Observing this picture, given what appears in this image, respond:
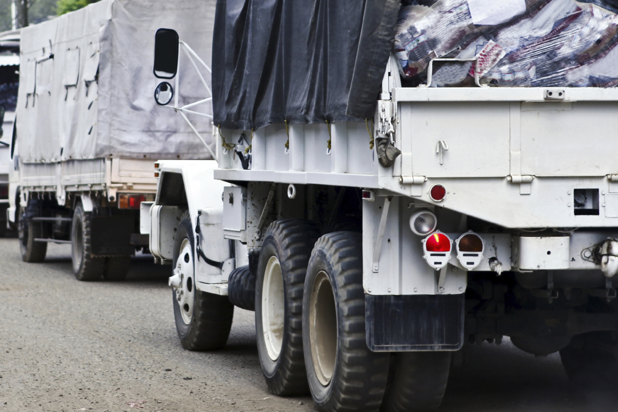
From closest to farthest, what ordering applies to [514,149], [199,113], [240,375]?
[514,149], [240,375], [199,113]

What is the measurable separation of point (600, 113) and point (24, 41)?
14614 mm

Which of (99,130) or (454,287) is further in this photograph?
(99,130)

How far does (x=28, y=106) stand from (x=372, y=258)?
43.2 ft

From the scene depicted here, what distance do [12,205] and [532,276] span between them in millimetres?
13629

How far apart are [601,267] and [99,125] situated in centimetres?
980

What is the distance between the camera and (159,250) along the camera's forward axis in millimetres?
12561

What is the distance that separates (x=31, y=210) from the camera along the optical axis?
1951 cm

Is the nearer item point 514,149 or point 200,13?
point 514,149

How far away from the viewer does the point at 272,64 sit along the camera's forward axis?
31.6ft

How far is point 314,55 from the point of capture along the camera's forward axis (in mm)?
8640

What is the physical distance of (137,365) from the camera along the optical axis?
10.9 m

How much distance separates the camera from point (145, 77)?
16.7 meters

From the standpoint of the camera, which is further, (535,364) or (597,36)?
(535,364)

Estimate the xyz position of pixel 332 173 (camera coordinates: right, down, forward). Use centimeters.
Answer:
(13, -19, 848)

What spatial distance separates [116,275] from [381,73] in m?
10.1

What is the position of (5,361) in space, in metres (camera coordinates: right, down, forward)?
(-2.24, 1.15, 10.98)

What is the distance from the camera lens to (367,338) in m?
8.01

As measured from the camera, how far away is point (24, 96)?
2061 centimetres

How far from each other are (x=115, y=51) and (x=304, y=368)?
8.32 metres

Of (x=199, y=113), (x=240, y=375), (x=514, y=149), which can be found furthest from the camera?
(x=199, y=113)

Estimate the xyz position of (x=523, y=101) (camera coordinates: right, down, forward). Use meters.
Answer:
(1.09, -0.53, 7.62)

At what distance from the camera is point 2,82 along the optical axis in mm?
23683
